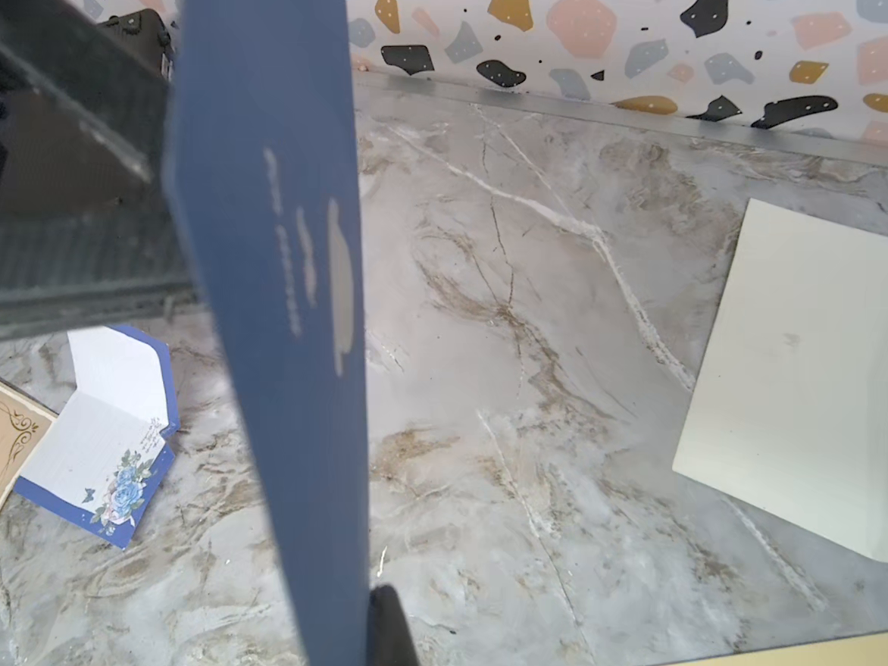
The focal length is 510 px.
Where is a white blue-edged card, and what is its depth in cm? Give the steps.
Pixel: (101, 461)
Endpoints: (75, 524), (143, 332)
Apparent size = sqrt((143 - 75)^2 + (524 - 332)^2) = 204 px
Physical size ≈ 14.7 cm
Distance = focal length * physical size / apparent size = 510 * 14.7 / 204 = 36.8 cm
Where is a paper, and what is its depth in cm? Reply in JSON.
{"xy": [863, 375], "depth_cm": 33.5}
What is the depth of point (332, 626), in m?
0.063
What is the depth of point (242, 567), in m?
0.359
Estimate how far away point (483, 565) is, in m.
0.330
